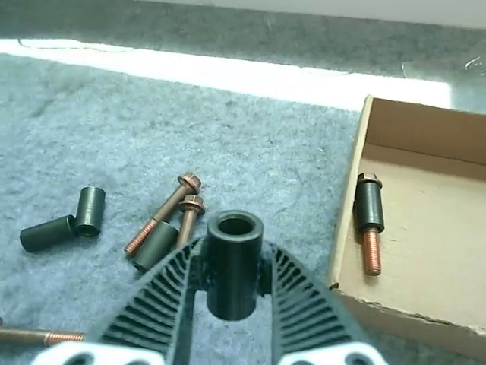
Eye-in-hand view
The length of the dark sleeve is about 1.5 inches.
To fit around the dark sleeve, the fingers should spread 0.7 inches.
The dark sleeve appears at a camera distance of 4.5 inches.
